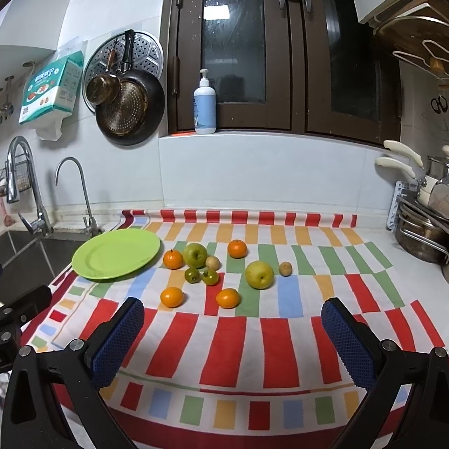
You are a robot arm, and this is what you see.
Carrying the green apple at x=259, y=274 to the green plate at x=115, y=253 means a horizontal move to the left in the frame.
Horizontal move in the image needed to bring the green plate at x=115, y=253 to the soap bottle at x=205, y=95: right.
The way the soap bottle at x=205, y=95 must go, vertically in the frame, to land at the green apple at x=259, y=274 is down.
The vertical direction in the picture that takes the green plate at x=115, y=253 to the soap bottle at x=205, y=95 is up.
